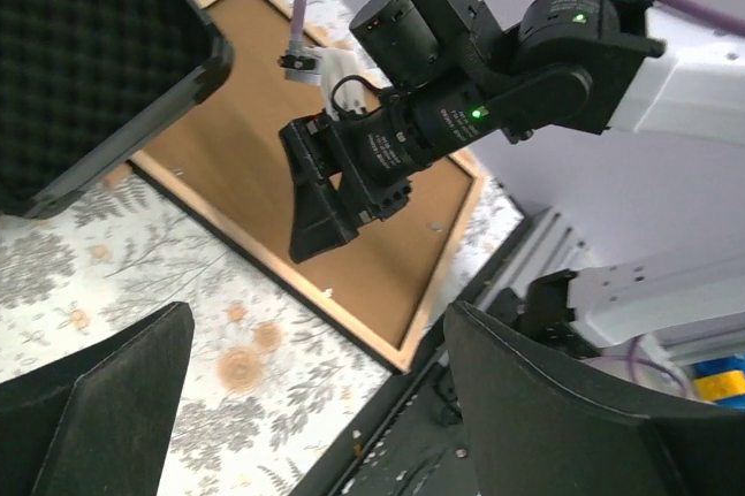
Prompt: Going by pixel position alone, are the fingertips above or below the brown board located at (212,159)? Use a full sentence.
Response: In the picture, the fingertips are below the brown board located at (212,159).

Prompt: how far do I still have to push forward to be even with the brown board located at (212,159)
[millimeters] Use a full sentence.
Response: Along the tool axis, the brown board located at (212,159) sits beyond the tool tip by 318 mm.

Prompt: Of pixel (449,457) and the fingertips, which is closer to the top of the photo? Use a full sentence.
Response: The fingertips are closer to the top edge than pixel (449,457).

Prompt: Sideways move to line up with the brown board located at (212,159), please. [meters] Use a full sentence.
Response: I need to move sideways to line up with the brown board located at (212,159), and the move is 0.119 m to the left.

